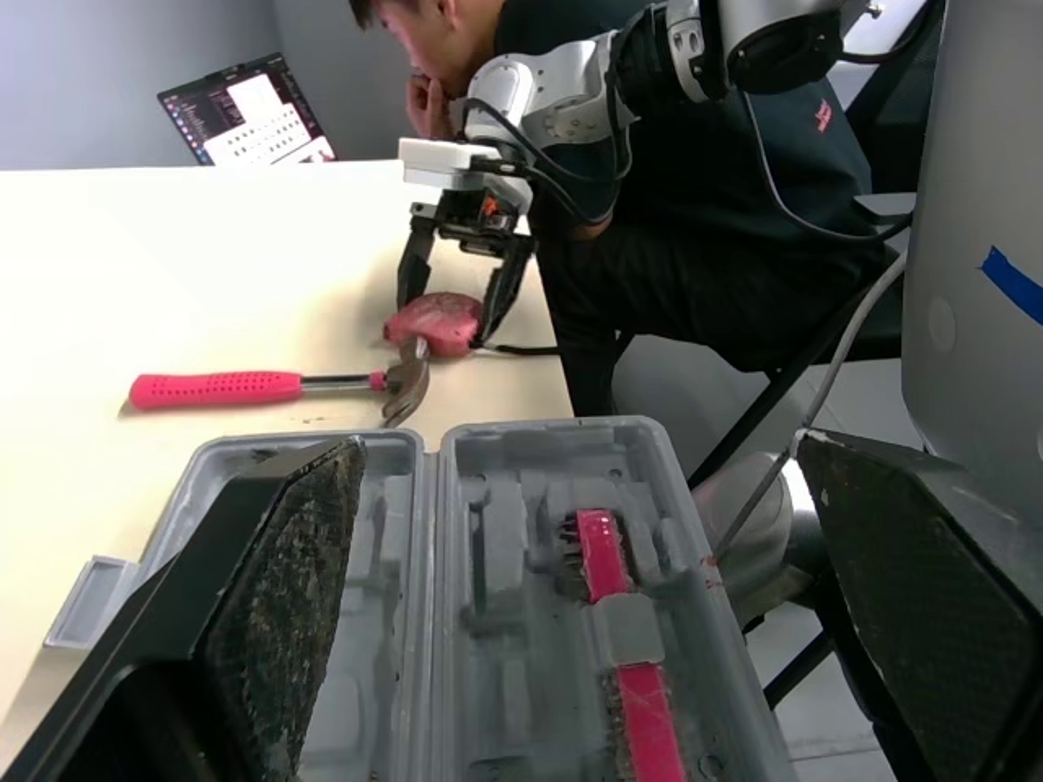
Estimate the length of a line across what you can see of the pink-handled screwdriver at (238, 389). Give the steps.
Physical size ≈ 15.6 cm
Edge pixels: (131, 393), (389, 384)
Size in the image = √((389 − 131)² + (393 − 384)²) = 258 px
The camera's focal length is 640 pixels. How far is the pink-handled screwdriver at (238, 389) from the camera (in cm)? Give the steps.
Distance = focal length × physical size / size in the image = 640 × 15.6 / 258 = 38.7 cm
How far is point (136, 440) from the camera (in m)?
0.365
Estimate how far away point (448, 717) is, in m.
0.231
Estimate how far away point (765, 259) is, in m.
0.891
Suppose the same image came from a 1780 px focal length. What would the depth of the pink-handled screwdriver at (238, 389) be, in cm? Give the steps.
Distance = focal length × physical size / size in the image = 1780 × 15.6 / 258 = 107.6 cm
